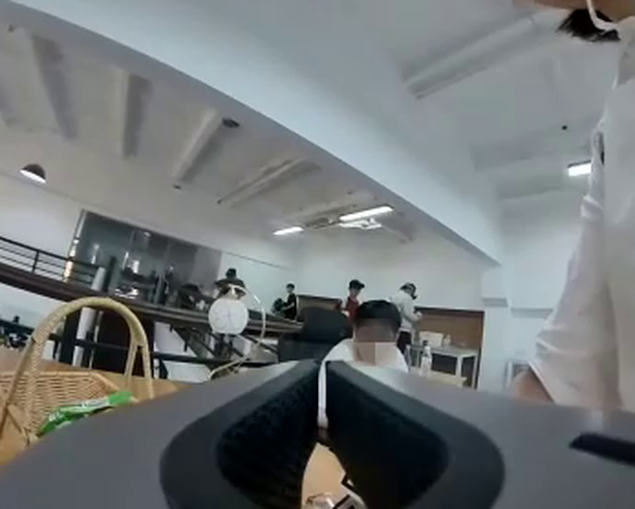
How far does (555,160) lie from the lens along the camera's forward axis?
2.858 meters

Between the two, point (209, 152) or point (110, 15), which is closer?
point (110, 15)

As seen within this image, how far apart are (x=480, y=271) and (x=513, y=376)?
1716 millimetres

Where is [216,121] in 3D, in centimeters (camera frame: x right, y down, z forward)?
(-146.1, -190.5, 359.1)

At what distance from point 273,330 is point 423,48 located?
279.1cm

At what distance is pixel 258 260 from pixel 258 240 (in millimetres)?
498

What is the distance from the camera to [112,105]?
3.540 metres

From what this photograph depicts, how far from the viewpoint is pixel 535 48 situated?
1.593 meters

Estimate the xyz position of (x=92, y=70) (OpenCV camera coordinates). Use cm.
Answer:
(-321.5, -254.8, 276.8)

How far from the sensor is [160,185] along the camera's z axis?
5.634 metres

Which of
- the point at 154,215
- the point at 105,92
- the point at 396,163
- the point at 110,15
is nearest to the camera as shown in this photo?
the point at 110,15

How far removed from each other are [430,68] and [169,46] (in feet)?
7.572

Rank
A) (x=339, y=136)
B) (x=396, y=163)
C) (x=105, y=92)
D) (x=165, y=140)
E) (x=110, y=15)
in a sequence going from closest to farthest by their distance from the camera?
(x=110, y=15) < (x=339, y=136) < (x=396, y=163) < (x=105, y=92) < (x=165, y=140)

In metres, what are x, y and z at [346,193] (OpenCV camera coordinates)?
(0.562, -1.166, 5.154)

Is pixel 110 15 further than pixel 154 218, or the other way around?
pixel 154 218

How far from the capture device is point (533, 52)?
1725 mm

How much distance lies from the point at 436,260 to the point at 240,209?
14.785ft

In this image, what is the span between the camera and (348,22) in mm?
1993

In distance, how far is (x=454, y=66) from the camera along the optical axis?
2.145 metres

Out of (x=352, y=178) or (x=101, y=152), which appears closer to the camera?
(x=352, y=178)

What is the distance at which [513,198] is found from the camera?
151.34 inches

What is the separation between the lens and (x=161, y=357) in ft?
3.883

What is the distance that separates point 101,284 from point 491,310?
6955 millimetres
